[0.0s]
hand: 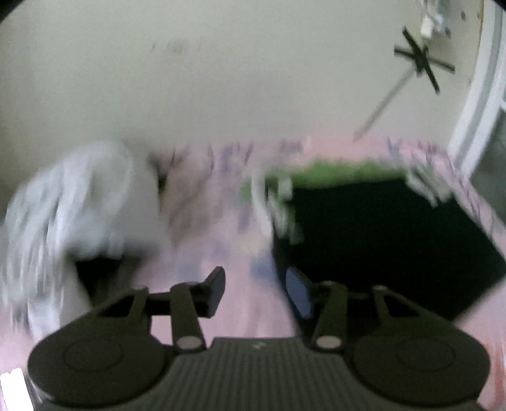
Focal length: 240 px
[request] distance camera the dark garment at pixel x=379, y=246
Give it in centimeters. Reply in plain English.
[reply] Maybe 28.7 cm.
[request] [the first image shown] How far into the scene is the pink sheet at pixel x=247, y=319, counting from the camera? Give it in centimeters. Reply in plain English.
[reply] The depth is 22.6 cm.
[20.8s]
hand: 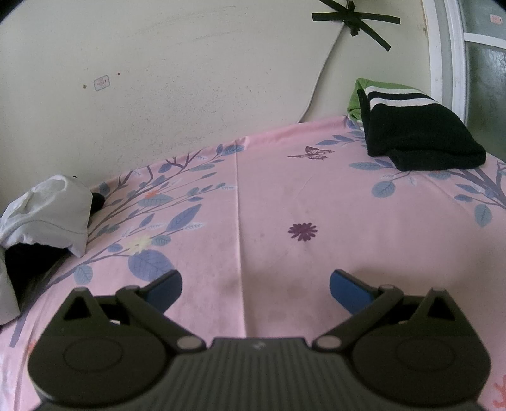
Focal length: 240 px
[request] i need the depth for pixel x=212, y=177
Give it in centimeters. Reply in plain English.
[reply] 36.4 cm or so.
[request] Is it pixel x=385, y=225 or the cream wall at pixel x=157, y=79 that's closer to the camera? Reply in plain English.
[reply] Pixel x=385, y=225 is the nearer one.
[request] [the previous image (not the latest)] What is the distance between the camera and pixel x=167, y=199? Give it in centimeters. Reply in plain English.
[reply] Its depth is about 35.7 cm.
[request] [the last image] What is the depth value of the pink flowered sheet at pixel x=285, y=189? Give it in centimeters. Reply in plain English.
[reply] Around 28.6 cm.
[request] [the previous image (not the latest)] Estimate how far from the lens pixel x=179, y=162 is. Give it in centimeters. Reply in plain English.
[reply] About 43.1 cm from the camera.
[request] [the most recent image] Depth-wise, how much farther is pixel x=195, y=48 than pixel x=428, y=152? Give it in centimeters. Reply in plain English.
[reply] 7.4 cm farther.
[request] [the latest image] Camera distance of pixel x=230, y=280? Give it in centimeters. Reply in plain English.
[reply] Looks like 18.3 cm.
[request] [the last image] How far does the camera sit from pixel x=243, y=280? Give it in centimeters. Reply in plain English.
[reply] That's 18.1 cm.
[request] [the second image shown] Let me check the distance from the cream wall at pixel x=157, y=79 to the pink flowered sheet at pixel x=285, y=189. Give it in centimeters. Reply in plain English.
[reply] Roughly 31.8 cm.
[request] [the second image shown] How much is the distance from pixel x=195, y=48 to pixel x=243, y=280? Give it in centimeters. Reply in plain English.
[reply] Best guess: 40.2 cm.
